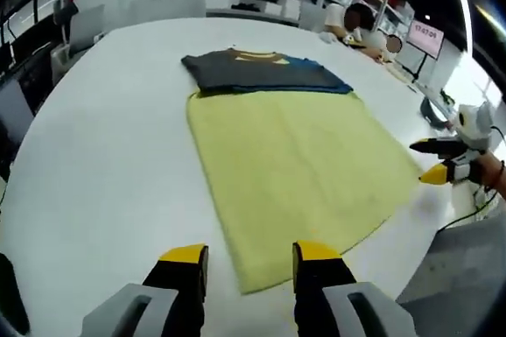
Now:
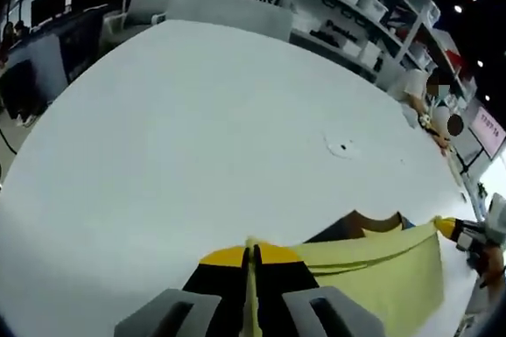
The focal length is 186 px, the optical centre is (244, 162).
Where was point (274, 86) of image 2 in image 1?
[190, 36]
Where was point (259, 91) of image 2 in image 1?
[181, 39]
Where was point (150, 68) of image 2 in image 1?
[117, 49]
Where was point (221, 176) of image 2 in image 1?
[164, 62]
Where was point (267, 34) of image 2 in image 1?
[188, 17]
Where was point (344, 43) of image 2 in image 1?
[265, 6]
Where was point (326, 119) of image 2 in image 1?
[224, 40]
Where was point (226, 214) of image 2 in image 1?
[167, 68]
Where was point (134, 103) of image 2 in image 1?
[115, 59]
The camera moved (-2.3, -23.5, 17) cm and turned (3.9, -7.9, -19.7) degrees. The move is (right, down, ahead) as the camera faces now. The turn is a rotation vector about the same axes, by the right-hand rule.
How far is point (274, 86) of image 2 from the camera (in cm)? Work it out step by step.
Match in image 1: (190, 36)
Lens distortion: too large to triangulate
Depth ≈ 32.7 cm
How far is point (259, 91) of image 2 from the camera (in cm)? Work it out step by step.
Match in image 1: (181, 39)
Lens distortion: too large to triangulate
Depth ≈ 29.7 cm
